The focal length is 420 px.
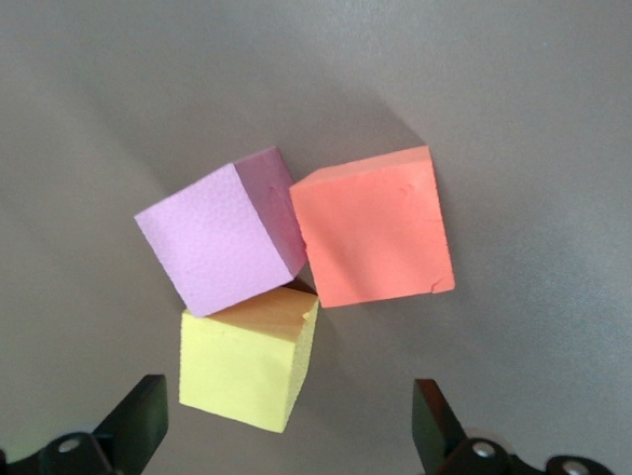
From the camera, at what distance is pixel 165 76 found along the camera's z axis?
0.243 metres

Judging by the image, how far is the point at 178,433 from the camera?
32.8 cm

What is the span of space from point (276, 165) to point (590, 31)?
0.164 m

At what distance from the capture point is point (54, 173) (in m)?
0.280

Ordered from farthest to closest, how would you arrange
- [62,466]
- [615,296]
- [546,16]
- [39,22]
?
[39,22], [615,296], [546,16], [62,466]

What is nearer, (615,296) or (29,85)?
(615,296)

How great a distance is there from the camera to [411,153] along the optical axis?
0.671ft

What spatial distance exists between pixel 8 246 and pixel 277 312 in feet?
0.728

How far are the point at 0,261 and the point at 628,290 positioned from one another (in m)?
0.418

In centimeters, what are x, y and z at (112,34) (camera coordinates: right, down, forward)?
(-11.8, -11.8, 24.3)

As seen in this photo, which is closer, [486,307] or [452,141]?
[452,141]

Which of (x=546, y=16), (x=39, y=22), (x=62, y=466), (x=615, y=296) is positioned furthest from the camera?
(x=39, y=22)

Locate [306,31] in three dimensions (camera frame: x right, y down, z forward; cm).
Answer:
(-0.5, -10.8, 22.0)

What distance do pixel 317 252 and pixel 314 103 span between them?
0.292 feet

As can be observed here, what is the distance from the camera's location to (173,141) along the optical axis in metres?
0.255

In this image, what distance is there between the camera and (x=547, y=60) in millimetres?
201

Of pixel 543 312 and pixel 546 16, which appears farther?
pixel 543 312

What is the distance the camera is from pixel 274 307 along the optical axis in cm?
24.0

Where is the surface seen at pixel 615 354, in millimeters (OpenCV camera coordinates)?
(171, 67, 235)

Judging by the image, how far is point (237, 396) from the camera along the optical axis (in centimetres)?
22.7

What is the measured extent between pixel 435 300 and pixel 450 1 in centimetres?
15.9

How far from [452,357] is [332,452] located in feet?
0.385

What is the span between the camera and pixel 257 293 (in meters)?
0.201
